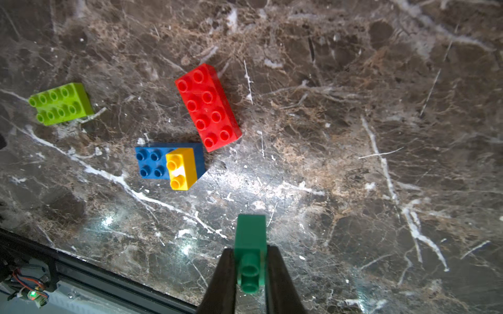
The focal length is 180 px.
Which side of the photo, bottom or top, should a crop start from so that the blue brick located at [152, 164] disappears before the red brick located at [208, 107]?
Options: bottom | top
bottom
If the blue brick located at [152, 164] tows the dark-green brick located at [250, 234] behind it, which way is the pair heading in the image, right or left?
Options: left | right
left
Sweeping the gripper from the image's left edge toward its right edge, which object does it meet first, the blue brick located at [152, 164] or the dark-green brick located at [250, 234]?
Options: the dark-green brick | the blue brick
the blue brick
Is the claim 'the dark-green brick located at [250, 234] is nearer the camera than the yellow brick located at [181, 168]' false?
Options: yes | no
no
